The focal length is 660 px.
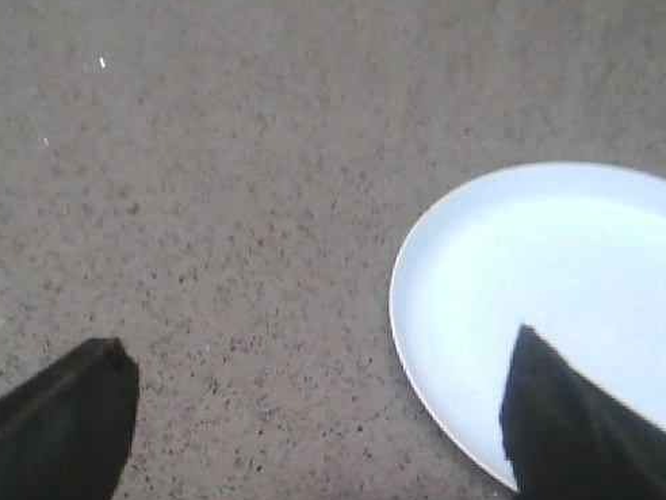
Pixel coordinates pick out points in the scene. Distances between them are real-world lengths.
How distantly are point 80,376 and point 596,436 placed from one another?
7.0cm

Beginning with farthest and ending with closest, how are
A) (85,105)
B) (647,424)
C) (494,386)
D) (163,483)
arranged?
1. (85,105)
2. (494,386)
3. (163,483)
4. (647,424)

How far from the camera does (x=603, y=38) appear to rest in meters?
0.454

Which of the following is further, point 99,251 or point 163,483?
point 99,251

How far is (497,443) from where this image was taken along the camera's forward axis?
0.885 feet

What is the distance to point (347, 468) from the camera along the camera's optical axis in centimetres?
26.7

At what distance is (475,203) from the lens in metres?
0.341

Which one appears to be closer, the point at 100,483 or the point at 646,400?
the point at 100,483

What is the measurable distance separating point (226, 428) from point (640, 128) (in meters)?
0.293

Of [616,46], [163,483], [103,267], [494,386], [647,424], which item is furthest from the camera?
[616,46]

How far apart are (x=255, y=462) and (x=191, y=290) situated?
0.093m

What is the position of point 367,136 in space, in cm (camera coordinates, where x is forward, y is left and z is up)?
(39.5, -2.1, 6.8)

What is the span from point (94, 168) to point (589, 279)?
0.901 ft

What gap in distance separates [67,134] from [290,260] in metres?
0.171

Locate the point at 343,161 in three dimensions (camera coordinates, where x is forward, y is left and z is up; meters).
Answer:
(0.381, -0.006, 0.051)

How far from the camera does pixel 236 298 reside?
321mm

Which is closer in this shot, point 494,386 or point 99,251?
point 494,386

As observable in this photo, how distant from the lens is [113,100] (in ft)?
1.381

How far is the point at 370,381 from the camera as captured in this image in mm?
292

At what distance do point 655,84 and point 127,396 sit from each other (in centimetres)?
41.1

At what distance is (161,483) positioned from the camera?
0.265m

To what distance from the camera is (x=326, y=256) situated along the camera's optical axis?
33.7 cm

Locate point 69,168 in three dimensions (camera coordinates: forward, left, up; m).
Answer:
(0.382, 0.152, 0.047)
